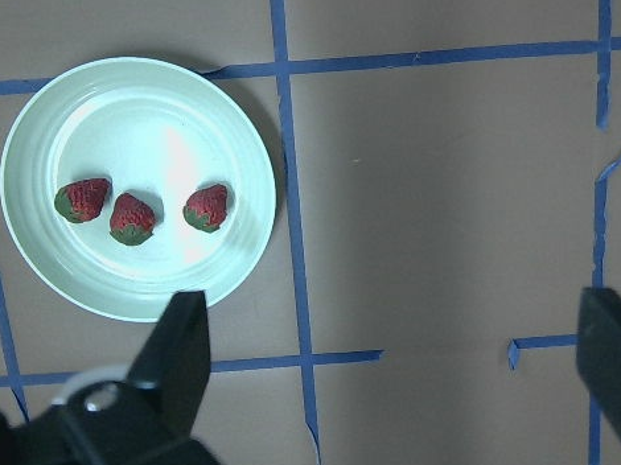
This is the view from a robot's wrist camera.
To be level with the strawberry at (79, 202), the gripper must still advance 26.9 cm.
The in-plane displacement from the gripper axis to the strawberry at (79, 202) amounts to 20.7 cm to the left and 5.2 cm down.
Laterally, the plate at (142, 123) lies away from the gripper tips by 16.9 cm to the left.
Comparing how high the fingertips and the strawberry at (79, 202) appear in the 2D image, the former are lower.
